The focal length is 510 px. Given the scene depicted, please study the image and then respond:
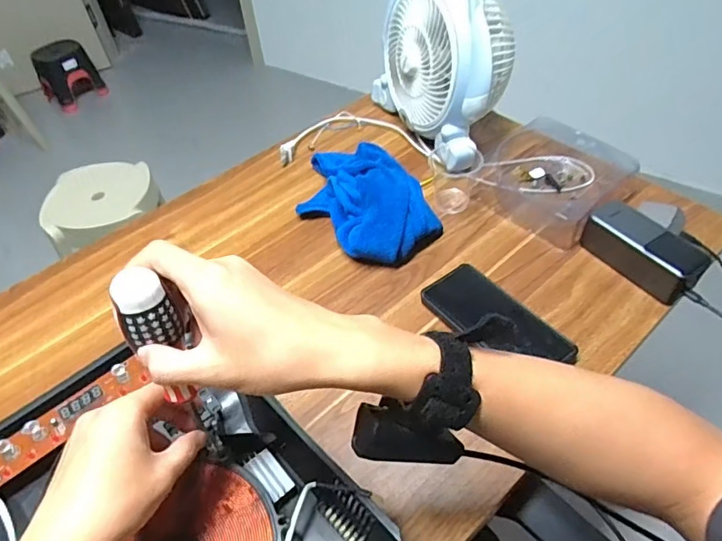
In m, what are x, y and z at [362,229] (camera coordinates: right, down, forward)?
(0.002, -0.051, 0.635)

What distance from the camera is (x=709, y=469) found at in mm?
290

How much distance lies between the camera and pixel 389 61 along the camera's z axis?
0.818 metres

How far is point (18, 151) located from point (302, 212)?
206.4cm

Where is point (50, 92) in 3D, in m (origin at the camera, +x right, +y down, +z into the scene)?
(-1.473, -0.848, 2.419)

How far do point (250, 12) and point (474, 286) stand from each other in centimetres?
250.7

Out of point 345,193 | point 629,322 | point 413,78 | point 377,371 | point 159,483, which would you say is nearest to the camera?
point 377,371

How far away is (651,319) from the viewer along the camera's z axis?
22.49 inches

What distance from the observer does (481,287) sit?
0.585 m

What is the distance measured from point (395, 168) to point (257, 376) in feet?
1.454

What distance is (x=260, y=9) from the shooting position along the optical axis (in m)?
2.556

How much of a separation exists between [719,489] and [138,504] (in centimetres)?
33.9

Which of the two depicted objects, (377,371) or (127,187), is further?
(127,187)

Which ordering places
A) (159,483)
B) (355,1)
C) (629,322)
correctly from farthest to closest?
(355,1) > (629,322) > (159,483)

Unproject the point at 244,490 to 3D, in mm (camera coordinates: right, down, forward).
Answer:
(-95, 181, 411)

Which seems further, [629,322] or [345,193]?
[345,193]

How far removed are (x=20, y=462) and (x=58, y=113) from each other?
2523mm

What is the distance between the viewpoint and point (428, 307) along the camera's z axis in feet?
1.936

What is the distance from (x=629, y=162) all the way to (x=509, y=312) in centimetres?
33.3

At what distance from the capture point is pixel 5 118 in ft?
7.197

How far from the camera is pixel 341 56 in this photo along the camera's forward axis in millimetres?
2342

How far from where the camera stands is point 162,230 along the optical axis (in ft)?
2.311
